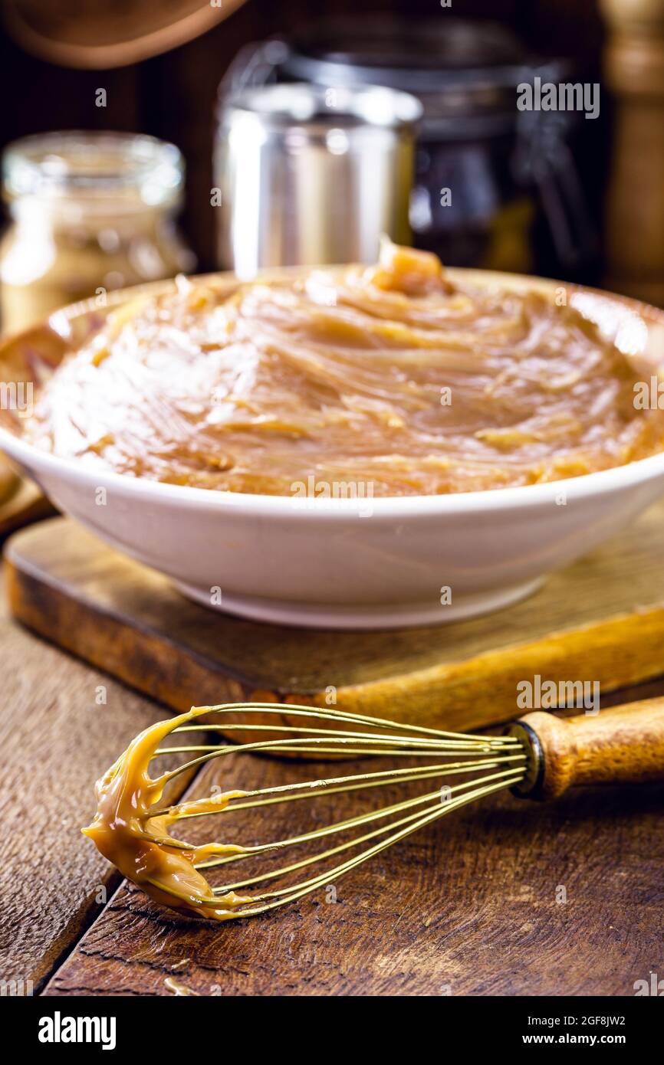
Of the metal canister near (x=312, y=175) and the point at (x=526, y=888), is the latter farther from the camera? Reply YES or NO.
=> NO
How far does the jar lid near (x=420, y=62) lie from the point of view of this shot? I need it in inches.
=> 33.0 inches
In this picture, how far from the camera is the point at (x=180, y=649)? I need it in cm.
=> 55.6 centimeters
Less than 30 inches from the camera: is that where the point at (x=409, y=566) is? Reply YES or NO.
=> YES
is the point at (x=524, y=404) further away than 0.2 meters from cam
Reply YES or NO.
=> YES
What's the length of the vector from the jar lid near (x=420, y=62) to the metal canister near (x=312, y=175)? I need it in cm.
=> 11.2 centimeters
